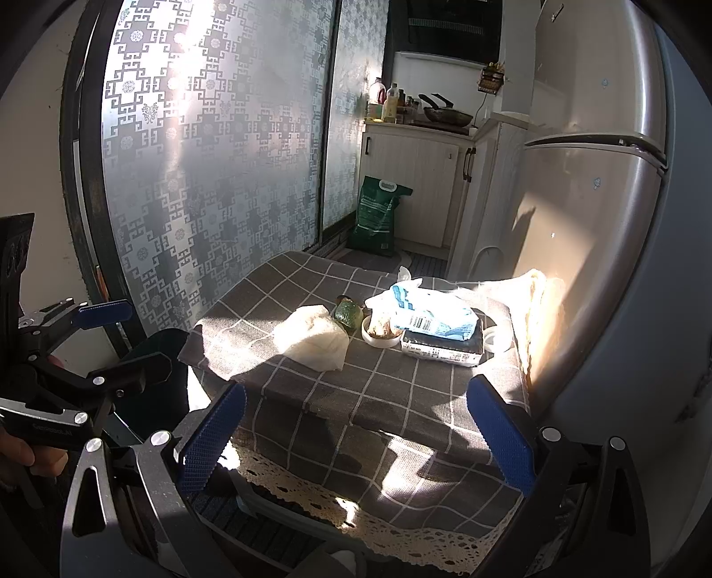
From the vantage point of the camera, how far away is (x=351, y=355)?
0.234m

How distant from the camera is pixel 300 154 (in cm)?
89.0

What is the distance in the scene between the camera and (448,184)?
1.300m

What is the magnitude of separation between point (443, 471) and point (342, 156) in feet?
4.760

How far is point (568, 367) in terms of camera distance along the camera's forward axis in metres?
0.182

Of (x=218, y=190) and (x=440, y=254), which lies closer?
(x=218, y=190)

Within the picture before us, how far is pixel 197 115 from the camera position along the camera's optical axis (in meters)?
0.433

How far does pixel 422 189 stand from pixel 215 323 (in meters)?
1.388

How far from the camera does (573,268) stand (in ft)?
0.606

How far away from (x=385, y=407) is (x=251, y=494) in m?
0.335

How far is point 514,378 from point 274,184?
862mm

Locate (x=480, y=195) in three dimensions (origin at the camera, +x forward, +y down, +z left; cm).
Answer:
(53.6, -23.3, -28.0)

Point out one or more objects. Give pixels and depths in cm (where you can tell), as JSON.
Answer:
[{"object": "blue-and-white plastic packet", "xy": [426, 311], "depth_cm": 22.1}, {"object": "silver refrigerator", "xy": [600, 200]}, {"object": "small table", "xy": [400, 400], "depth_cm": 17.6}, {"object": "flat dark tray", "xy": [440, 347], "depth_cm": 22.3}, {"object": "small white bowl", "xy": [378, 334], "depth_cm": 25.0}]

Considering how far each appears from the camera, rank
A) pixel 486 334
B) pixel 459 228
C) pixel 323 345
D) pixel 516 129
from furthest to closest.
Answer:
pixel 459 228
pixel 516 129
pixel 486 334
pixel 323 345

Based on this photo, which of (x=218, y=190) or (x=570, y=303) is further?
(x=218, y=190)

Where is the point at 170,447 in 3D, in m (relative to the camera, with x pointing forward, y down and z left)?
(0.061, 0.046, 0.057)

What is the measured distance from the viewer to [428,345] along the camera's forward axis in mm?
225

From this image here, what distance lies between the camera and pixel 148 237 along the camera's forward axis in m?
0.440
